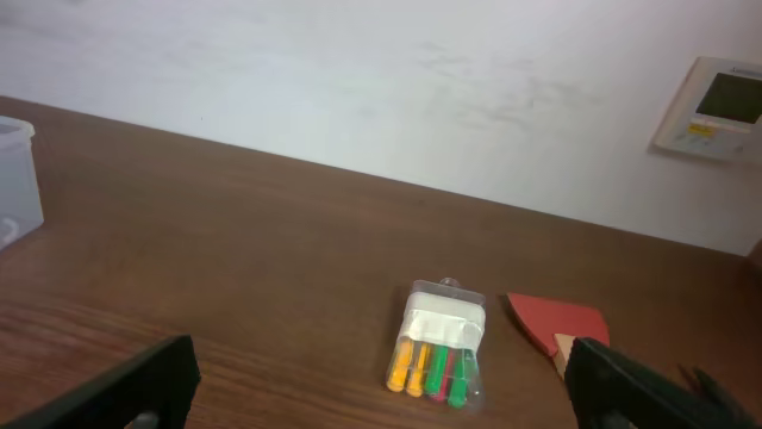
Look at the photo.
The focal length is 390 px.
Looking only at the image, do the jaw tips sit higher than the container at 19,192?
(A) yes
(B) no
B
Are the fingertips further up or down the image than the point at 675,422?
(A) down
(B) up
B
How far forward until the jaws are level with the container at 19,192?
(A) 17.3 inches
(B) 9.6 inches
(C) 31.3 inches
B
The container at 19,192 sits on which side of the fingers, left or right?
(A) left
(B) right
A
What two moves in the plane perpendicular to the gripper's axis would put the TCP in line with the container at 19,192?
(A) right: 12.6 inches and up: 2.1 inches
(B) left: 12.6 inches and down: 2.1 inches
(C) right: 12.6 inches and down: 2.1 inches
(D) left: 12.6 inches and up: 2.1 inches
B
